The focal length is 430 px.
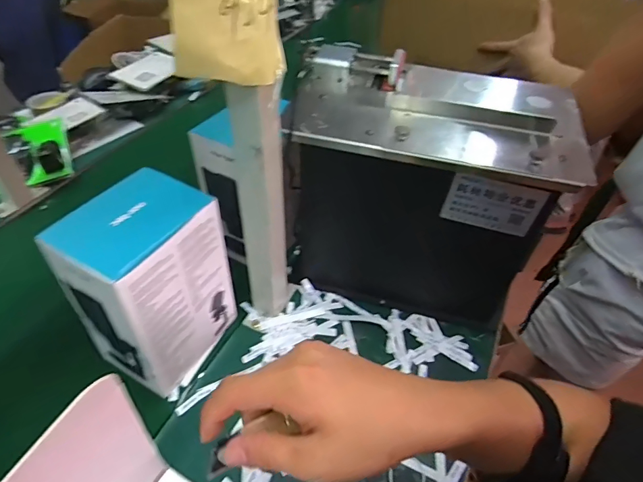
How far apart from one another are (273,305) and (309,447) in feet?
1.285

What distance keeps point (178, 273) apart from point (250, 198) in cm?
11.6

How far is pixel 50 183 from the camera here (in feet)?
2.858

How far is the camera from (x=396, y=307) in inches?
26.42

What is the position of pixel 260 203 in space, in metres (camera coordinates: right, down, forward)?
(-0.070, -0.043, 0.497)

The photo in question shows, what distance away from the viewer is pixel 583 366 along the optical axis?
82.4cm

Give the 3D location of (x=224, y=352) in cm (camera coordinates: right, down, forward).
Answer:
(-13.7, 15.8, 61.3)

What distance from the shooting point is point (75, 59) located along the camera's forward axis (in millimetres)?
1635

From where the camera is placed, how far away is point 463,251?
564mm

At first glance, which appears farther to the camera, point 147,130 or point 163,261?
point 147,130

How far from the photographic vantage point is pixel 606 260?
692mm

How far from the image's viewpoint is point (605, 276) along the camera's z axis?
69.9cm

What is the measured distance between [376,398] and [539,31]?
2.560ft

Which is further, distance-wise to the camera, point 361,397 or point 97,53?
point 97,53

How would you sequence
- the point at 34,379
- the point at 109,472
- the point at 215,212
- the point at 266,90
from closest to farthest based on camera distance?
the point at 109,472 → the point at 266,90 → the point at 215,212 → the point at 34,379

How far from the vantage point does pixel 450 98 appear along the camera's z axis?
1.947 ft

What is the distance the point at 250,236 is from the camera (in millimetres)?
547

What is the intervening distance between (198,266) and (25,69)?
1.820 metres

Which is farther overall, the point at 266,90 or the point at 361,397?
the point at 266,90

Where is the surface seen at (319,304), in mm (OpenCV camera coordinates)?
(-4, 99, 681)

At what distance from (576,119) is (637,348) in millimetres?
437

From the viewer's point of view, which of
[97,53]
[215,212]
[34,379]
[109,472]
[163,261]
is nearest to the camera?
[109,472]

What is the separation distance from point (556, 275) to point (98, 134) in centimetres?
101.3
